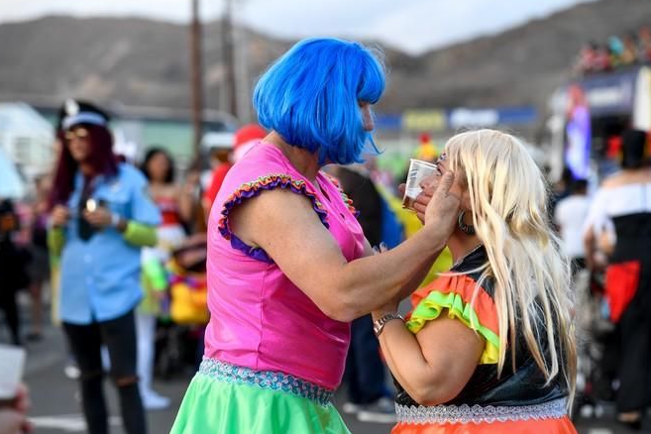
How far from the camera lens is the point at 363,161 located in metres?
4.71

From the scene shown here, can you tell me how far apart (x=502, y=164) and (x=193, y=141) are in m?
52.2

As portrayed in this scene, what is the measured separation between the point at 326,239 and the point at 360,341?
31.3ft

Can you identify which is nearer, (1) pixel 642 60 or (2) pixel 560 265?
(2) pixel 560 265

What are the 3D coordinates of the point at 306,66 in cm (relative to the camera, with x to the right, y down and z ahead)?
(-4, -36, 445)

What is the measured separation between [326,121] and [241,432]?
78 centimetres

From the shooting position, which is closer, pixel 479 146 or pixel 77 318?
pixel 479 146

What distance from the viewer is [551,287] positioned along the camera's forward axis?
470cm

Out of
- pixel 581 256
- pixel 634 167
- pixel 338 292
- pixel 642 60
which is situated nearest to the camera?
pixel 338 292

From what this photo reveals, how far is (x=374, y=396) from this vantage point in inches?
540

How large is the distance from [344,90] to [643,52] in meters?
29.0

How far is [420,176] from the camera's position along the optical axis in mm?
4710

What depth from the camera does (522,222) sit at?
15.0ft

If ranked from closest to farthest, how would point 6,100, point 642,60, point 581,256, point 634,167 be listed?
1. point 634,167
2. point 581,256
3. point 642,60
4. point 6,100

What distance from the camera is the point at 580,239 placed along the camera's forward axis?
15.9 m

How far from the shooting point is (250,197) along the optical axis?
438 centimetres

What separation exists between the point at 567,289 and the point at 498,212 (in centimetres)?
39

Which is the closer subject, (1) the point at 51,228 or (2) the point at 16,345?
(1) the point at 51,228

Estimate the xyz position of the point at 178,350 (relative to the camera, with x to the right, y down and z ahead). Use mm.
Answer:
(-1341, 1218, 17079)

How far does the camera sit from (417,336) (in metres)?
4.53

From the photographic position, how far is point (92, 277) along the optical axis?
9379 millimetres

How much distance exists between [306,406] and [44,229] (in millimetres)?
13454

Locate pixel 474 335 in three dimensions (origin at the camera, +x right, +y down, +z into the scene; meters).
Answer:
(0.36, 0.28, 4.47)
